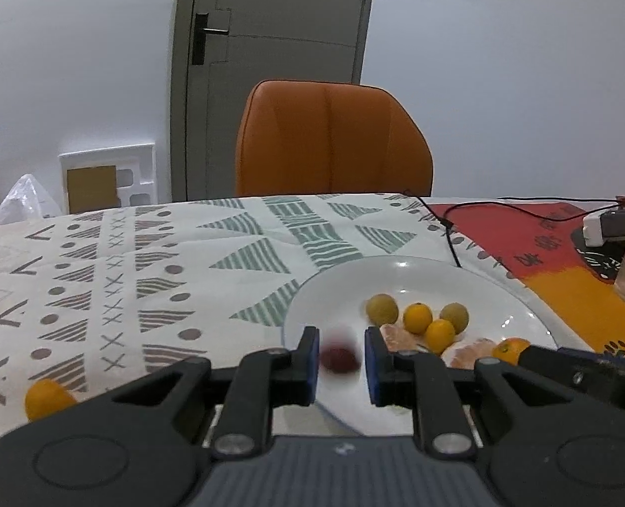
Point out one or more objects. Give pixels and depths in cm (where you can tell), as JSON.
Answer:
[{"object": "small dark red fruit", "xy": [340, 356]}, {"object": "grey door", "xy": [273, 39], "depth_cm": 143.8}, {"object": "white plate", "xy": [337, 294], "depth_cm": 29.5}, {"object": "patterned tablecloth", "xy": [123, 274], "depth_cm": 33.0}, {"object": "orange chair", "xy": [332, 139], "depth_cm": 80.6}]

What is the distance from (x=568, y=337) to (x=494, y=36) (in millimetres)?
993

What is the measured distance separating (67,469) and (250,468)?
1.33 inches

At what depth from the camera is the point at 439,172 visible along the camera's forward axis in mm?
1237

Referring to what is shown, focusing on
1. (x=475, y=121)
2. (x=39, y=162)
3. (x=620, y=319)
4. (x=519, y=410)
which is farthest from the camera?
(x=39, y=162)

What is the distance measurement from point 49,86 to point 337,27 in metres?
1.335

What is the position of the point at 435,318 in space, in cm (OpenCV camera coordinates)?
(10.4, 5.6, 30.1)

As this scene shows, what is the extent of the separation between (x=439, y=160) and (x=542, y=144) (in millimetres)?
446

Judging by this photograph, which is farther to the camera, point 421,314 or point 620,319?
point 620,319

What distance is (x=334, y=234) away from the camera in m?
0.440

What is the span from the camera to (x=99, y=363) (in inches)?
8.92

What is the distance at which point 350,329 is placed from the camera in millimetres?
286

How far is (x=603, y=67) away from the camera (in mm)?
580

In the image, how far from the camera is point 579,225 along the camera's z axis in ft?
1.949

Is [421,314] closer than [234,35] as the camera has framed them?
Yes

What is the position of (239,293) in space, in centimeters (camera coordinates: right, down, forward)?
(-6.5, 3.5, 32.3)

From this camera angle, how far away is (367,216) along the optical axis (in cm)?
48.8

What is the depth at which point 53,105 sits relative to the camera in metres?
1.225
